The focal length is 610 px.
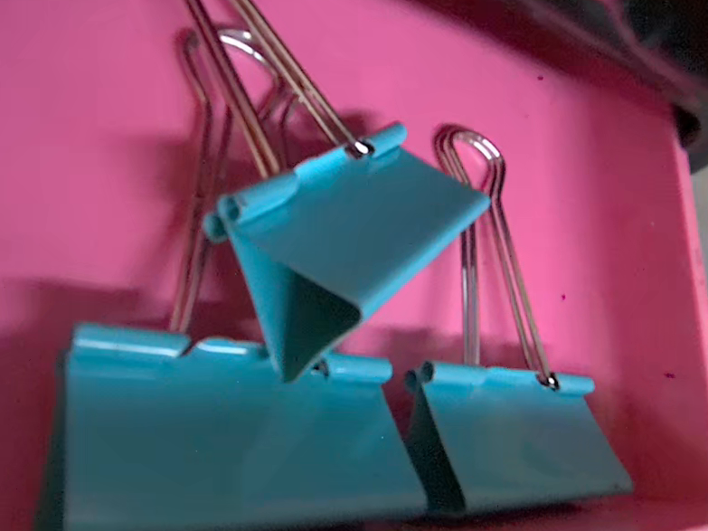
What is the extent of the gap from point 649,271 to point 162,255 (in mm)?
109

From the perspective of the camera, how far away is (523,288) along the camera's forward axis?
0.135 meters

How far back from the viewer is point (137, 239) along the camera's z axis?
3.72 inches

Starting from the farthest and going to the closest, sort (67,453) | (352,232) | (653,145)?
(653,145)
(352,232)
(67,453)

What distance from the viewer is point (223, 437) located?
81 mm

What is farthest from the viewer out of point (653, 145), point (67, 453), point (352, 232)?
point (653, 145)

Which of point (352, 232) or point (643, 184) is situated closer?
point (352, 232)

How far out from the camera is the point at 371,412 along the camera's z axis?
9.7cm

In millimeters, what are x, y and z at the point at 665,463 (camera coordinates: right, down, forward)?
(71, 42, 134)

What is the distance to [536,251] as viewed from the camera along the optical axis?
0.467 feet

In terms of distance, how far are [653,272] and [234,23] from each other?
0.105 m

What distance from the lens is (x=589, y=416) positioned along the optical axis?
0.130 meters

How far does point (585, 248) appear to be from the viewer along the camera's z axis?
0.485ft

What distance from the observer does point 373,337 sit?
11.3cm

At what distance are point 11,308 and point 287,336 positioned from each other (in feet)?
0.123

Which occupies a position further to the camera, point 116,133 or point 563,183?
point 563,183

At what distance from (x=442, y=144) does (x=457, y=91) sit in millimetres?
13

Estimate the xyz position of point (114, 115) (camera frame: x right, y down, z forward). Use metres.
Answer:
(-0.036, -0.021, 0.095)

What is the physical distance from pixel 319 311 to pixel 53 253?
38mm

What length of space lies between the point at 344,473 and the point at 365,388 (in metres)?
0.015

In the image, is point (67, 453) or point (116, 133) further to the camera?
point (116, 133)

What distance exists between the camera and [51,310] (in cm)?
8.8

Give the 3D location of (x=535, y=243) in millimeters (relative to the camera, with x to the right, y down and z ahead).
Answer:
(44, -5, 142)
